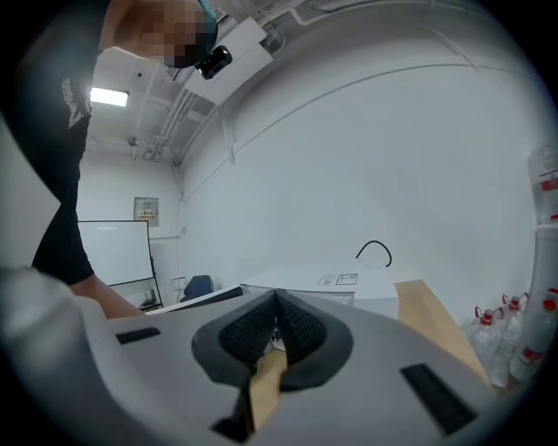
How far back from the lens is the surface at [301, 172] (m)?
I'd say 0.865 meters.
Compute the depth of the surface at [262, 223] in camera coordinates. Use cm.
That's 105.7 centimeters.
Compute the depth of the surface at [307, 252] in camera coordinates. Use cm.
84.7 centimeters or so.
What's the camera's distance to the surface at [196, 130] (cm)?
Maybe 167.6 centimeters.
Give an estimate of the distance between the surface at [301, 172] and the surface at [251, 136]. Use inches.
Around 28.2 inches.
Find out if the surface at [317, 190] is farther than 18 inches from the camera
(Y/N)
Y.
